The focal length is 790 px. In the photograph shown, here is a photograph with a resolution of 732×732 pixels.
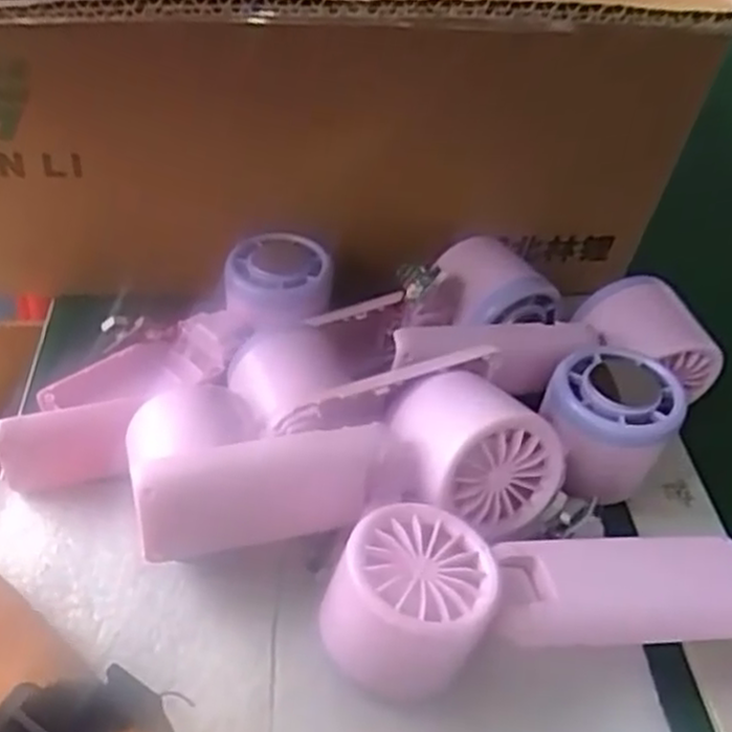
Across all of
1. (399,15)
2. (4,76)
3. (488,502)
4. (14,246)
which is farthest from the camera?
(14,246)

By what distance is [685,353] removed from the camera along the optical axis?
414mm

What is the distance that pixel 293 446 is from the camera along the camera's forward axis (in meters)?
0.297

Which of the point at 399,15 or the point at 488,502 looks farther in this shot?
the point at 488,502

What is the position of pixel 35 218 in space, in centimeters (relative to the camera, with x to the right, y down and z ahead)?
(-17.9, -7.9, 41.1)

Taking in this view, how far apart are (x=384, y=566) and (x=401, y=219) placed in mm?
253

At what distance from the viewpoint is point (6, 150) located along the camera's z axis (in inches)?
15.14

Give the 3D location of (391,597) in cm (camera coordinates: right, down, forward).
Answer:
(0.7, 7.9, 26.7)

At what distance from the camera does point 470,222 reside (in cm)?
47.7

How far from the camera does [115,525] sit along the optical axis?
32.9 cm

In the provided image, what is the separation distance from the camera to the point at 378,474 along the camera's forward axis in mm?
306

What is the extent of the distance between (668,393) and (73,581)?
27.4 centimetres

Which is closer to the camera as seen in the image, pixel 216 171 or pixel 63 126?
pixel 63 126

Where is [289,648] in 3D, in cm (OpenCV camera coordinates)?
(-3.0, 11.0, 29.6)

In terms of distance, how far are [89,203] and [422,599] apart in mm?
275

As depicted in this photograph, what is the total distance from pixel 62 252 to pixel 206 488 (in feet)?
0.685

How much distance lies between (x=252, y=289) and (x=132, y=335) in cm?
6.5

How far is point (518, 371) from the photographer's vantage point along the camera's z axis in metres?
0.391

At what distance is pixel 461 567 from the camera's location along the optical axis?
0.281m

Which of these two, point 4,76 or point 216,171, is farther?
point 216,171

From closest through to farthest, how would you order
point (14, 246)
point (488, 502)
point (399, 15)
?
point (399, 15) → point (488, 502) → point (14, 246)

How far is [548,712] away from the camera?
0.298 m

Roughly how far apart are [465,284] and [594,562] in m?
0.171
